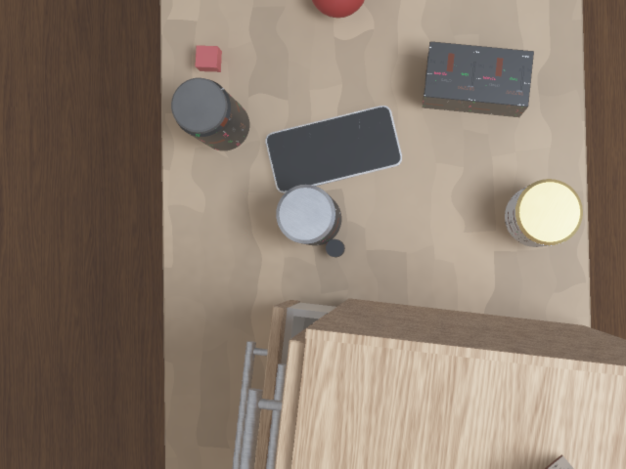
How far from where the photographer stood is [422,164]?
1.114 m

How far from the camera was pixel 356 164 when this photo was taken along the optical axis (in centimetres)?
111.4

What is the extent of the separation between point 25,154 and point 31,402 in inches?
19.99

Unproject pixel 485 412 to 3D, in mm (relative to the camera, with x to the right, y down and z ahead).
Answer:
(114, 117, 593)

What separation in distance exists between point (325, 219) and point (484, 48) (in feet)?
0.890

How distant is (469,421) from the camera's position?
0.593m

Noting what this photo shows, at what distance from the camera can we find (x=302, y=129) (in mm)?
1121

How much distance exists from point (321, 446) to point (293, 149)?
57.5cm

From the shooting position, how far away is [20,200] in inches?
74.60

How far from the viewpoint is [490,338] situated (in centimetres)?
70.0

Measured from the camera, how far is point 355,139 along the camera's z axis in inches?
43.88

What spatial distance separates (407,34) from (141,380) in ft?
3.377

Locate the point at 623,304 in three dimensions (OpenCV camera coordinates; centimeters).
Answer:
(61.5, 13.9, 177.3)

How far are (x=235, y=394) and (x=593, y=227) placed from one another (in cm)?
95.0

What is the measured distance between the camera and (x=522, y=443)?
1.935ft

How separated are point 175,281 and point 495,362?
0.619 metres

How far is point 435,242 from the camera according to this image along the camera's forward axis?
3.641ft

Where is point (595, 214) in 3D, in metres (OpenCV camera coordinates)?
(0.561, -0.040, 1.784)
